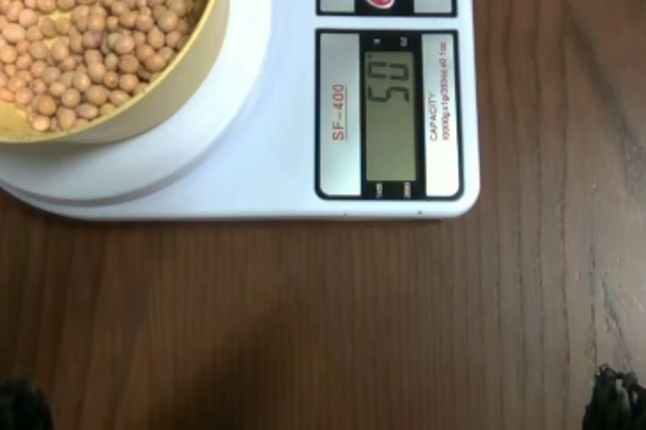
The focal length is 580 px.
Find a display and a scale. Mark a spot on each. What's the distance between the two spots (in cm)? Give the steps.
Display: at (392, 144), depth ≈ 21.4 cm
Scale: at (321, 130), depth ≈ 21.6 cm
Difference in the image plane ≈ 2.7 cm
Depth difference = 21.6 - 21.4 = 0.2 cm
Straight-line distance = √(difference in the image plane² + depth difference²) = √(2.7² + 0.2²) = 2.7 cm
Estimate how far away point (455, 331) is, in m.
0.21
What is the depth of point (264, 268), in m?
0.23
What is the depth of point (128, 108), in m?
0.16
